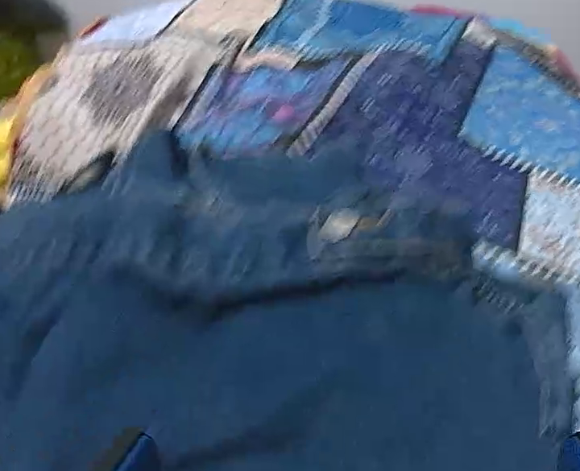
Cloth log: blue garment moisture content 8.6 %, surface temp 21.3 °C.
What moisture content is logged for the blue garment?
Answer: 8.6 %
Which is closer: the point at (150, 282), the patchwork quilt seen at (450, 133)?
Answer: The point at (150, 282).
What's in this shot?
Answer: A dark blue garment with a waistband is lying on a multicoloured patchwork cover.
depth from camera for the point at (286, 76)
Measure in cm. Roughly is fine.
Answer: 56 centimetres.
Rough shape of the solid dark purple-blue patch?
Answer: Roughly four-sided
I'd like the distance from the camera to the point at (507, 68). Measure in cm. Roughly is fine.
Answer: 56 centimetres.
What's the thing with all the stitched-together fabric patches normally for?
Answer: It's normally used as a cover to keep someone warm.
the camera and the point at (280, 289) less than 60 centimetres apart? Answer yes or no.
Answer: Yes.
